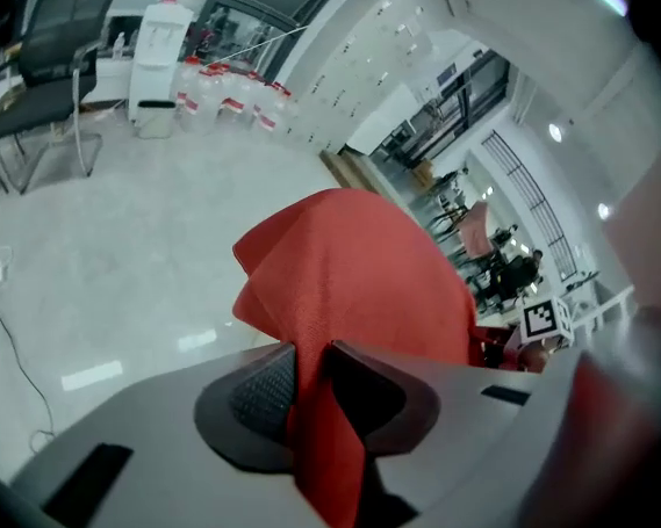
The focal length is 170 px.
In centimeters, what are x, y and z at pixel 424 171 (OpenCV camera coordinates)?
(274.9, -262.8, 441.0)

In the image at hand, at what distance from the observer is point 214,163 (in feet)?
2.902

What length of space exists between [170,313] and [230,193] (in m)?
0.724

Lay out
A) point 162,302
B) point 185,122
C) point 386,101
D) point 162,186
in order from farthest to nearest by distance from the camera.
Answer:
1. point 386,101
2. point 185,122
3. point 162,186
4. point 162,302

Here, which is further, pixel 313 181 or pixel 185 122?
pixel 313 181

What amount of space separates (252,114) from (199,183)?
3.223ft

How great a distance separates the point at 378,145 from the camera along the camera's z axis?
2.070 m

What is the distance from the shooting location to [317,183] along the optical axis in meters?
1.516

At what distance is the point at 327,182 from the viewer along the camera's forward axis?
5.354 ft

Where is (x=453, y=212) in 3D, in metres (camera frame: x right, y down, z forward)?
(2.162, -0.867, 2.699)

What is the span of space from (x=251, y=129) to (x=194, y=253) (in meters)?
1.305

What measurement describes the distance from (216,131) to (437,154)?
6.082 m

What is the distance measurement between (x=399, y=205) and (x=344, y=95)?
134.4 centimetres

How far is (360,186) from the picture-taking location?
73.75 inches

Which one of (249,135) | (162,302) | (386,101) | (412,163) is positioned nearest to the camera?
(162,302)

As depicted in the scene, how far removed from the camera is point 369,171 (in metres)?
2.116

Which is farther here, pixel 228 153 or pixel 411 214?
pixel 411 214

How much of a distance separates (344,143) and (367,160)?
17.72 inches

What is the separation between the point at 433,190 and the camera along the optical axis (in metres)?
4.705

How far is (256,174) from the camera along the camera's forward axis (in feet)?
3.526

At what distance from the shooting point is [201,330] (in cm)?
51.6

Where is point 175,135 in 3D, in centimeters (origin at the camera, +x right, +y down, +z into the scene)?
(-104.4, -89.6, 75.9)

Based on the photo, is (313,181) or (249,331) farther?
(313,181)
